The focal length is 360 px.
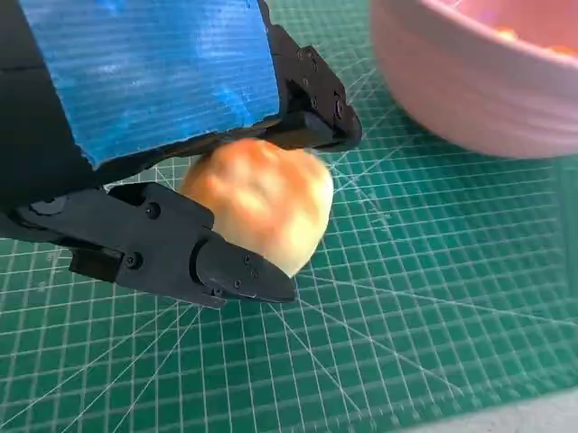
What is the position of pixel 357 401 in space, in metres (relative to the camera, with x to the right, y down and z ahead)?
(0.030, 0.079, 0.152)

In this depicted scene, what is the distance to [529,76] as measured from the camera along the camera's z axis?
15.3 centimetres

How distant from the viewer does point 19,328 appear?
15.3 centimetres

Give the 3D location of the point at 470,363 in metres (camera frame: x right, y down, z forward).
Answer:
(0.086, 0.068, 0.166)

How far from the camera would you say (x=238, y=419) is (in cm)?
14.4

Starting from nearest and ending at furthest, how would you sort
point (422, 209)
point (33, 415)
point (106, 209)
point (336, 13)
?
point (106, 209) < point (33, 415) < point (422, 209) < point (336, 13)

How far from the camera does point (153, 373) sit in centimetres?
15.0

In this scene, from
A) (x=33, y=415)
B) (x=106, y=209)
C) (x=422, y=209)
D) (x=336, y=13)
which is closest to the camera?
(x=106, y=209)

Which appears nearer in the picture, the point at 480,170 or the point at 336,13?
the point at 480,170

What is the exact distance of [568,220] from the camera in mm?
219

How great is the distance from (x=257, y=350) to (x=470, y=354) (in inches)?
3.99

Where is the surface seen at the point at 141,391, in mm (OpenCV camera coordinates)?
(-61, 72, 146)

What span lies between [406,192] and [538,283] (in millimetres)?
87

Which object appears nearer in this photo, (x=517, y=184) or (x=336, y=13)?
(x=517, y=184)

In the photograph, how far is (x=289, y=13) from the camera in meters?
0.319

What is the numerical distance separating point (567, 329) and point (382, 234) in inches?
4.09

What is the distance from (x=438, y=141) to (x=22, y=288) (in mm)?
258

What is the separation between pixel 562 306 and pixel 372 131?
0.493 ft

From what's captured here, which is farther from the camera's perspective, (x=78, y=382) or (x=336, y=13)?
(x=336, y=13)

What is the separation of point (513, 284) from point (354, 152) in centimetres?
12.0

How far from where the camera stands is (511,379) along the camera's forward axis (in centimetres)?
16.4

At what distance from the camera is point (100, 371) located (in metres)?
0.148

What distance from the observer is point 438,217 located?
210 mm
